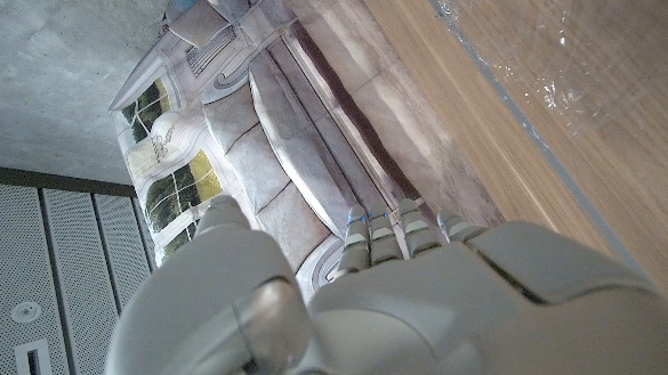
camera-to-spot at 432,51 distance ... 44.3 centimetres
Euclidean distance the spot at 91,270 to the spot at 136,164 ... 72.3 centimetres
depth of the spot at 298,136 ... 66.6 centimetres
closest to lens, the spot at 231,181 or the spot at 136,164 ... The spot at 231,181
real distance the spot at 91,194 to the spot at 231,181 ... 117.3 centimetres
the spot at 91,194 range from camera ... 137.8 centimetres
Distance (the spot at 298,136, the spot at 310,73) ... 17.3 centimetres
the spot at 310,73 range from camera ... 71.0 centimetres
